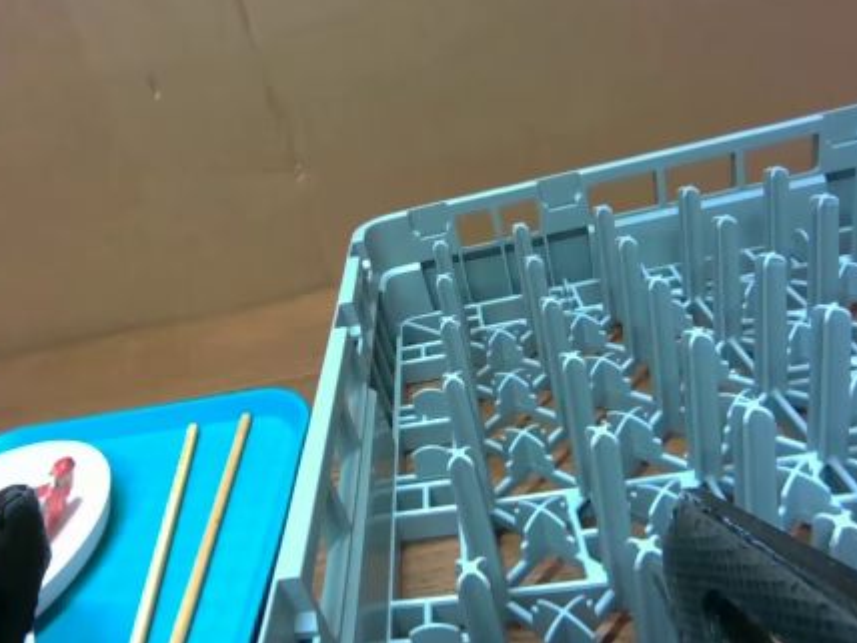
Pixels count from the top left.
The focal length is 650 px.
**Question:** find the forward offset of the chopstick at column 191, row 435 from the fingertips along the tool axis
Report lengths in centimeters.
**Answer:** That'd be 30.1 cm.

**Question:** Relative to where the hand is now, is the chopstick at column 191, row 435 left or right?
**Answer:** Confirmed: left.

